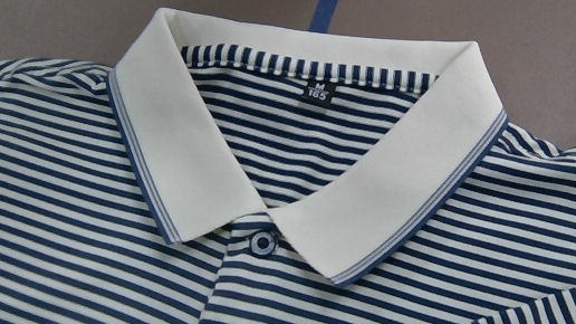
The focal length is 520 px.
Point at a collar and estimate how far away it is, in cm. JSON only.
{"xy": [346, 227], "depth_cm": 22.5}
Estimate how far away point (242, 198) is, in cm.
23.1
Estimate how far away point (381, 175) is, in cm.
23.3
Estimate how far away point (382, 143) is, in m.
0.239
